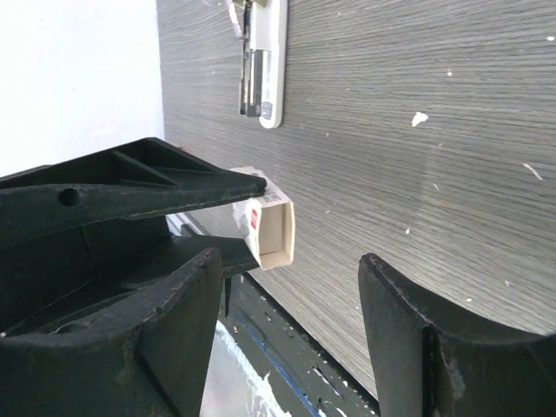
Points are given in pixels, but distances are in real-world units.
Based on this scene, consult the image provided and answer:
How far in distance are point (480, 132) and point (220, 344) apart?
485 mm

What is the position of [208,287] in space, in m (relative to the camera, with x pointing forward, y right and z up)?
(0.126, -0.023, -0.026)

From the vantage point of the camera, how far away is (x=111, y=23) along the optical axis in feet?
2.214

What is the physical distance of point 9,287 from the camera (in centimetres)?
16.1

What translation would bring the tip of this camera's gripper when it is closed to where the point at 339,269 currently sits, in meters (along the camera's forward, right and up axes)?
(0.126, 0.041, -0.025)

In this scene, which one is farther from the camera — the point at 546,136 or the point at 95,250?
the point at 95,250

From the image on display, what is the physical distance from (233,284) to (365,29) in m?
0.347

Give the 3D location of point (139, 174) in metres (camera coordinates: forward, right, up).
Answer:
(0.186, -0.067, 0.017)

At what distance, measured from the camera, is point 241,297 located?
456 millimetres

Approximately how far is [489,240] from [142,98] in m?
0.710

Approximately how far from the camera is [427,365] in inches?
2.76

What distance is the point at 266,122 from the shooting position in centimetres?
32.8

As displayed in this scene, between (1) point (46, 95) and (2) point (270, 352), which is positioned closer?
(2) point (270, 352)

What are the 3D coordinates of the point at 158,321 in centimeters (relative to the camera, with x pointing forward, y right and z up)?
(8.1, -2.5, -2.4)

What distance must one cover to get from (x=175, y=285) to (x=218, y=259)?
0.120 ft

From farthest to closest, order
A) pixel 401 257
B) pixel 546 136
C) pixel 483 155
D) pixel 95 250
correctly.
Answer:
pixel 401 257, pixel 95 250, pixel 483 155, pixel 546 136

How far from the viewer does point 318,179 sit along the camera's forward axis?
28.5cm

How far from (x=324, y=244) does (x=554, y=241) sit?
0.537ft

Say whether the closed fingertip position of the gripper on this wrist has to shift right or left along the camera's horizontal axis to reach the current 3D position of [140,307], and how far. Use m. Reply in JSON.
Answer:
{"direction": "left", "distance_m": 0.036}

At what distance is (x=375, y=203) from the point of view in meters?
0.232

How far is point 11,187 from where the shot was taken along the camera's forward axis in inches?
6.12

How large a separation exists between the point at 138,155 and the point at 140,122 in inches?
23.53

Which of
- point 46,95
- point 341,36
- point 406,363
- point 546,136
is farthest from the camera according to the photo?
point 46,95

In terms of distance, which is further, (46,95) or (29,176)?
(46,95)

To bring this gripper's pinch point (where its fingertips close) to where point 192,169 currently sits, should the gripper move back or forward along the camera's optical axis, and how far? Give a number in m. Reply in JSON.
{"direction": "forward", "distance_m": 0.048}

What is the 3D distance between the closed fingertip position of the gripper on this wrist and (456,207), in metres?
0.092

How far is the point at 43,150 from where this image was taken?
68.6 centimetres
